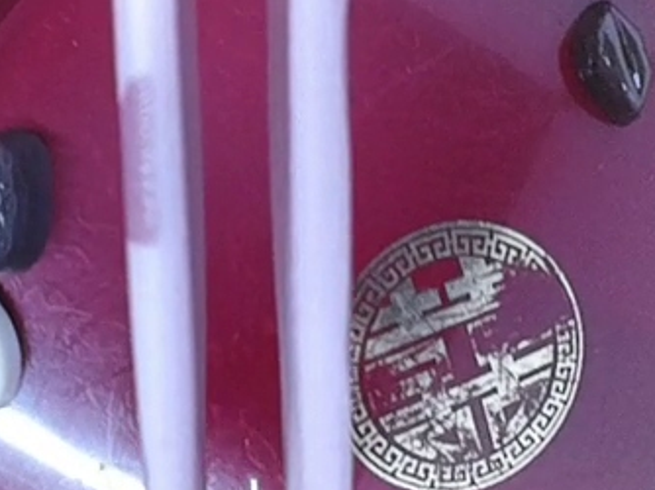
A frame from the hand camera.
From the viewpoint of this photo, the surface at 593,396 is 0.171 m away.
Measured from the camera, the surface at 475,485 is 0.166 m away.
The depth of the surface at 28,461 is 0.146 m.
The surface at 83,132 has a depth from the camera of 0.145 m.
